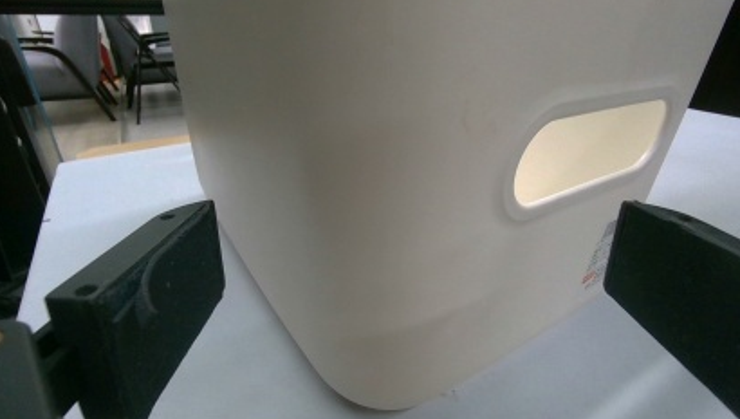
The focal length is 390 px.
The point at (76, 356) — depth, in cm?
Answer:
6.1 centimetres.
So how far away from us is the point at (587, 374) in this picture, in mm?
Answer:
Roughly 177 millimetres.
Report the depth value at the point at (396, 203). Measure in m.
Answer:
Depth: 0.103 metres.
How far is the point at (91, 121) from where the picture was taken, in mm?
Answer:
Depth: 2633 millimetres.
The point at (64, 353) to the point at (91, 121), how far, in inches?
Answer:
Approximately 126.8 inches.
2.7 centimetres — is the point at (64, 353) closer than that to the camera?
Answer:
No
